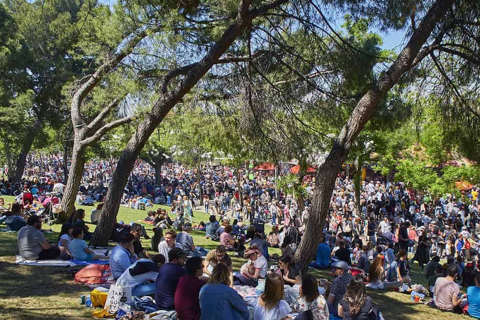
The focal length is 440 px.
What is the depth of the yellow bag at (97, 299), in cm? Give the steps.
Endpoints: (96, 288), (96, 308)
Actual span ≈ 23.7 cm
Span in the image = 308 − 288 = 20 px
Depth = focal length × actual span / span in the image = 440 × 23.7 / 20 = 521.4 cm
